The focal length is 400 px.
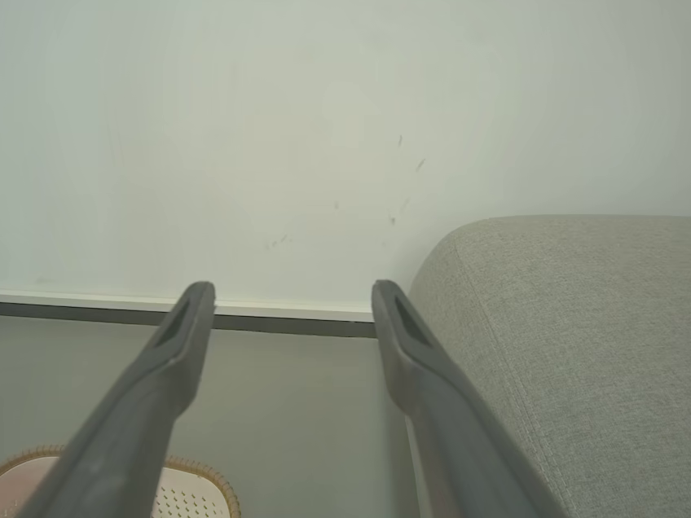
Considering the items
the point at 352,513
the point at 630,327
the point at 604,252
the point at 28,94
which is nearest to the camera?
the point at 630,327

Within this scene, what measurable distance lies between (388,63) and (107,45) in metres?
0.384

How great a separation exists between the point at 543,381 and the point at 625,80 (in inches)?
17.65

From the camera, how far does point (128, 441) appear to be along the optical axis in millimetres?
62

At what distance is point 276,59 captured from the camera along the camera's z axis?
20.80 inches

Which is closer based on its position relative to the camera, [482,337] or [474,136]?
[482,337]

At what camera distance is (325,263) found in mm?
686

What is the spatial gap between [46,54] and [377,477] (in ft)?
2.496

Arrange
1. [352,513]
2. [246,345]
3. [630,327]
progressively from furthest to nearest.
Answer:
[246,345]
[352,513]
[630,327]

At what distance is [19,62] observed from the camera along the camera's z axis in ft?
1.758

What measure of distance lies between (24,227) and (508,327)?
2.691 ft

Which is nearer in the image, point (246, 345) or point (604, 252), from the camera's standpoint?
point (604, 252)

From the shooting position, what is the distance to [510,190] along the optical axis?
1.989 feet

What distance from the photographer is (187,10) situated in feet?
1.645

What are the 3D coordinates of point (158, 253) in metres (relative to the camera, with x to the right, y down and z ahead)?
(-0.341, -0.011, 0.695)

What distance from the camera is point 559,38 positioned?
0.508 metres

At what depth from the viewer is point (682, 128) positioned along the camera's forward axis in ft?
1.808

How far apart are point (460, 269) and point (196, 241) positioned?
460mm

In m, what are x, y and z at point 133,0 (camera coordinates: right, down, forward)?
(-0.274, -0.337, 0.496)

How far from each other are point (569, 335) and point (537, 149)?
13.98 inches

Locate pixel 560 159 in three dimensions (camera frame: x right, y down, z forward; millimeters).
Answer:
(297, -138, 581)

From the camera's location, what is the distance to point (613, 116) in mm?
550

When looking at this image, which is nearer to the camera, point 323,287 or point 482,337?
point 482,337
